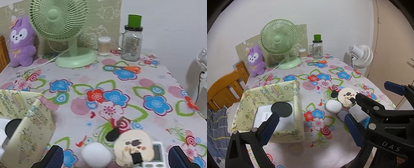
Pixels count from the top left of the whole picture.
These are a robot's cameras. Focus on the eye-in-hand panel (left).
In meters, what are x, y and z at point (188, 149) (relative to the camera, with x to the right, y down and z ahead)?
(0.178, 0.133, 0.254)

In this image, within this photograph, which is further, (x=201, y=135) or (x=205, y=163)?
(x=201, y=135)

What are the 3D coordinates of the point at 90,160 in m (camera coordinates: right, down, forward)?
(-0.024, 0.130, 0.230)

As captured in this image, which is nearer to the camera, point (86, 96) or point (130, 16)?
point (86, 96)

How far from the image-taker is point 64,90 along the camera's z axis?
425 millimetres

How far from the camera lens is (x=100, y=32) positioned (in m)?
0.662

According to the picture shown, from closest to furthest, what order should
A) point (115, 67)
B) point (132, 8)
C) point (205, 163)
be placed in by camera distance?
1. point (205, 163)
2. point (115, 67)
3. point (132, 8)

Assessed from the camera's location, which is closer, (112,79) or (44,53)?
(112,79)

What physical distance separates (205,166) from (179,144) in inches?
3.07

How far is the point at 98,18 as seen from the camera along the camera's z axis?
62.4 centimetres

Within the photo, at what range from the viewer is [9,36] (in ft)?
1.819

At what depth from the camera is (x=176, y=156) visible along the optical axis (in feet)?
0.285

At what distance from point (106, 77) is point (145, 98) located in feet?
0.503

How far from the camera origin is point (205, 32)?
662 millimetres

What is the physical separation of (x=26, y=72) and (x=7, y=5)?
1.184 ft

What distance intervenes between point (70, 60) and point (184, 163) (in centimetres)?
53.3

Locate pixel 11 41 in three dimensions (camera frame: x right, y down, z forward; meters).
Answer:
(-0.403, -0.199, 0.544)

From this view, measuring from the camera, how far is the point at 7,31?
586 mm

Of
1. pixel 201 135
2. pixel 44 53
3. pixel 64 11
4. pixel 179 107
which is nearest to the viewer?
pixel 201 135

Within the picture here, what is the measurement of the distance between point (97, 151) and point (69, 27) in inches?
14.29

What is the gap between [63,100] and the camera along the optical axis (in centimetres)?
39.0

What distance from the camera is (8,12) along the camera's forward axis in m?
0.538

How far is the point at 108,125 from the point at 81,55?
35.1cm
